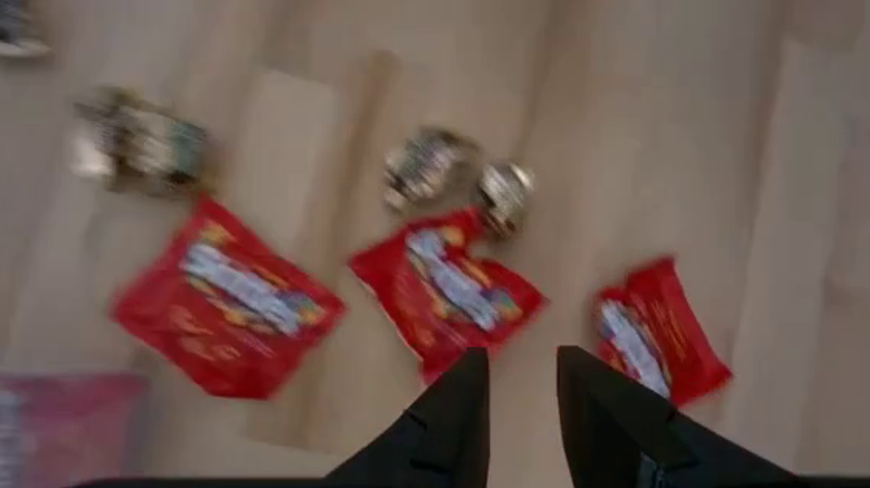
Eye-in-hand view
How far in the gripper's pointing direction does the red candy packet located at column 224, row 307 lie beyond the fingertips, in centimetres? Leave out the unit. 11.1
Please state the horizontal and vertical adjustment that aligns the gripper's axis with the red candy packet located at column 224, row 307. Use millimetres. 121 to the left, then 32 down
